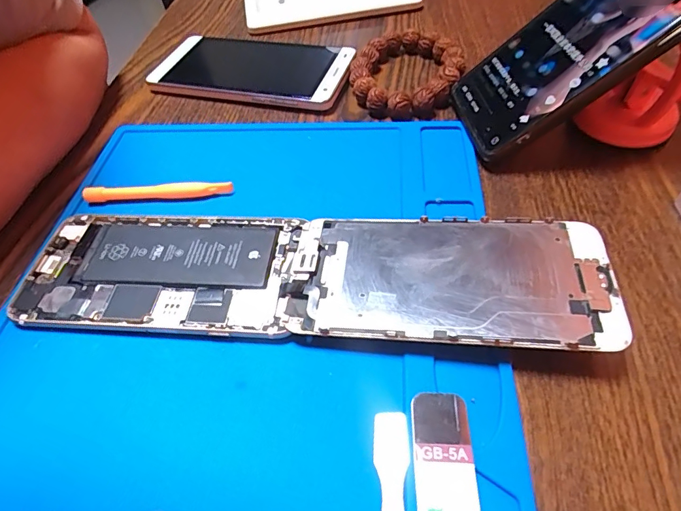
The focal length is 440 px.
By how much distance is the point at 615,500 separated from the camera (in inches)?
5.69

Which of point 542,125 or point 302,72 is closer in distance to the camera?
point 542,125

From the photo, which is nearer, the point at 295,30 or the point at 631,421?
the point at 631,421

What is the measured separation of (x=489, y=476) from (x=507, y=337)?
4.9cm

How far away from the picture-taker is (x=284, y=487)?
0.505ft

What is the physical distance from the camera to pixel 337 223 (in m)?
0.214

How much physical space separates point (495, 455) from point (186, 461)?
4.38 inches

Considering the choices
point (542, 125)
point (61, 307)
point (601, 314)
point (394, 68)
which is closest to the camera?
point (601, 314)

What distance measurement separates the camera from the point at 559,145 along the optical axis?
23.8 centimetres

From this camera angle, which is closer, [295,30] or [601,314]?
[601,314]

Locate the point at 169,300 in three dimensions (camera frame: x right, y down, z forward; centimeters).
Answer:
(-7.8, 2.1, 19.9)

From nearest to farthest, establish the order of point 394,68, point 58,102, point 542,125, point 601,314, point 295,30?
point 601,314
point 542,125
point 58,102
point 394,68
point 295,30

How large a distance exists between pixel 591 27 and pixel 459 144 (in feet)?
0.279

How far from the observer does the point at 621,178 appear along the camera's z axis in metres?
0.235

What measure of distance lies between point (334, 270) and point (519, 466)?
0.103m

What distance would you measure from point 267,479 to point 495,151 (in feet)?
0.641

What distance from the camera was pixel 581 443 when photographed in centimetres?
15.6

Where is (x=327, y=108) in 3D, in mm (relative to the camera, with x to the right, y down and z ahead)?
(-9, -98, 292)

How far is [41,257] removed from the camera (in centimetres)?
22.1

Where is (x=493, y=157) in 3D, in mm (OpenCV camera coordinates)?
(84, -54, 241)

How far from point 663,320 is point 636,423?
50 millimetres

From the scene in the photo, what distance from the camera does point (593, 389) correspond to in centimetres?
16.7

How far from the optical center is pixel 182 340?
191 mm
